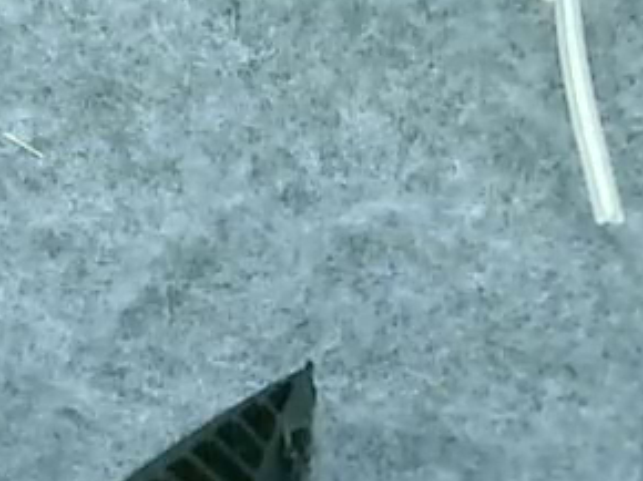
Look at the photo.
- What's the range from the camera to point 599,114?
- ~0.133 m
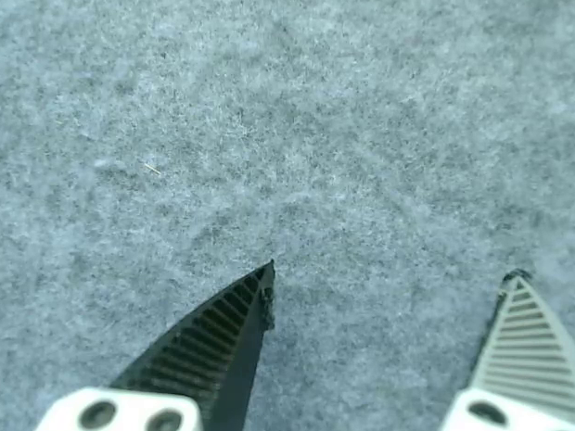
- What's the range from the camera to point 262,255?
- ~0.136 m
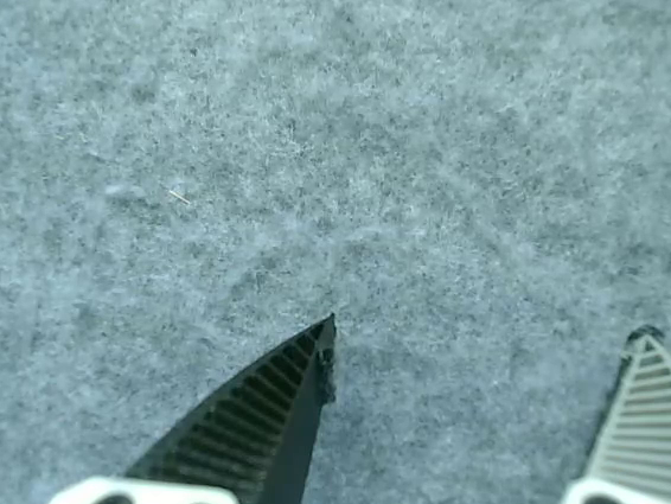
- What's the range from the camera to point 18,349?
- ~0.146 m
